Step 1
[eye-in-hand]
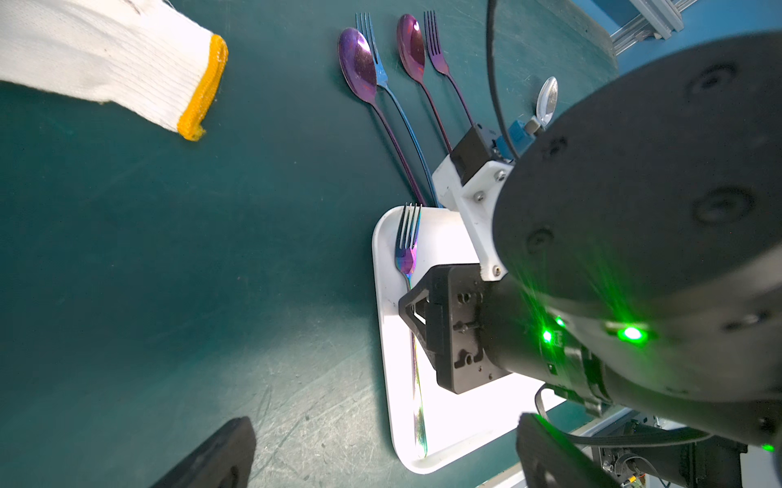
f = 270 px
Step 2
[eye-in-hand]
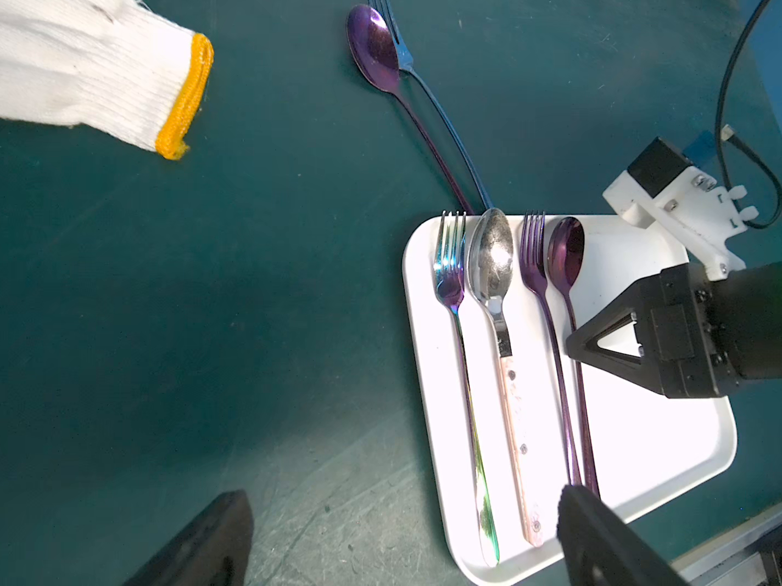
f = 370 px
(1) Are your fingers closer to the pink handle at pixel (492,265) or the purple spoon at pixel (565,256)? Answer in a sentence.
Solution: The closer one is the pink handle.
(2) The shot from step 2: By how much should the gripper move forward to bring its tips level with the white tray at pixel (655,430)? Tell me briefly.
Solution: 0.152 metres in the pointing direction.
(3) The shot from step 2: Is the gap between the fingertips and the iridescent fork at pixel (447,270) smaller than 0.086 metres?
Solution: No.
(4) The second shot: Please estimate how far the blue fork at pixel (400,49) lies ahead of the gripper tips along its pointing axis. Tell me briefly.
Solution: 0.258 metres.
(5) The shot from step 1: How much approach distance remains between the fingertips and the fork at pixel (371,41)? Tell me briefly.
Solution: 0.267 metres in the pointing direction.
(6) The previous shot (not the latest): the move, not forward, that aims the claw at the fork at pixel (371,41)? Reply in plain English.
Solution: 0.016 metres to the left and 0.142 metres up in the gripper's own frame.
